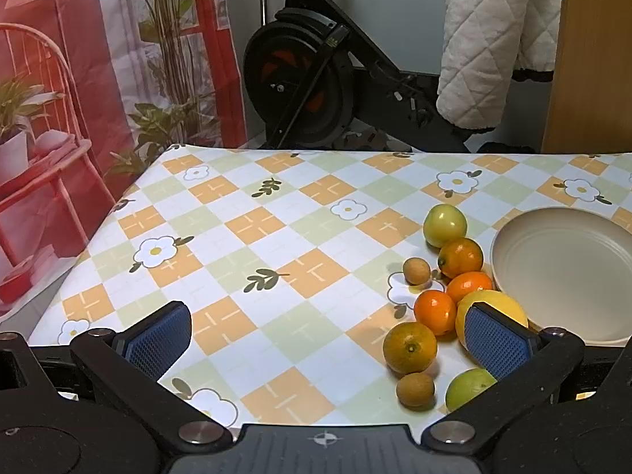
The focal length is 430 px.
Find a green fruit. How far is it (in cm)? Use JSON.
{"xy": [445, 224], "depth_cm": 42.2}
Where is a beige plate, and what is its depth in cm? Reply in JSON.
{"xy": [576, 271], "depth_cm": 38.6}
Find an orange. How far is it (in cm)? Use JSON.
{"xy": [461, 256], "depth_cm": 38.4}
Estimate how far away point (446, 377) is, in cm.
32.0
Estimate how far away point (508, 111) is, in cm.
132.4
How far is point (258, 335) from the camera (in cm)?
36.9
